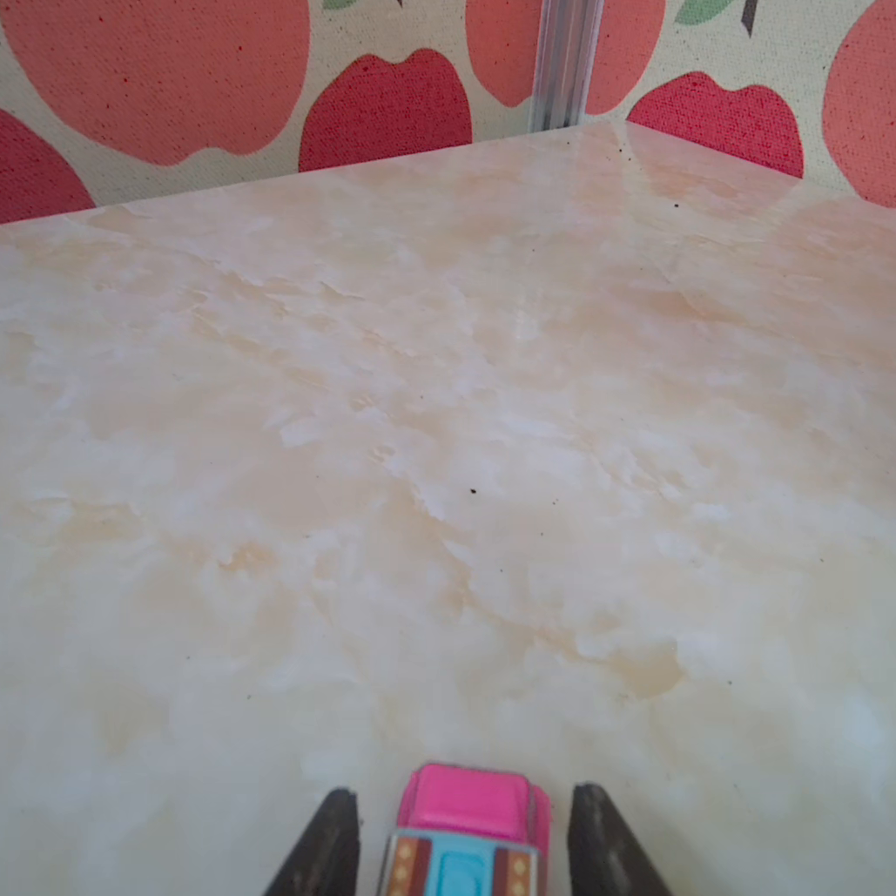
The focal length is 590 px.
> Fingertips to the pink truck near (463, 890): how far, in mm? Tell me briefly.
About 11 mm straight-line.
